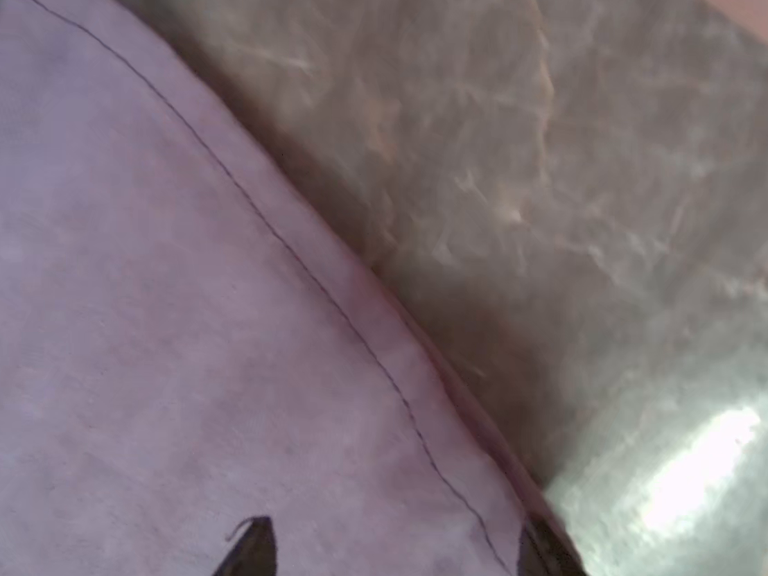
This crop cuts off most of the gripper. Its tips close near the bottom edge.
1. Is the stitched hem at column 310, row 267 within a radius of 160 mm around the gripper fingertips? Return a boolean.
true
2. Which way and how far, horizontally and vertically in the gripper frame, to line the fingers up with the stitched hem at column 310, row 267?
25 mm to the left, then 30 mm up
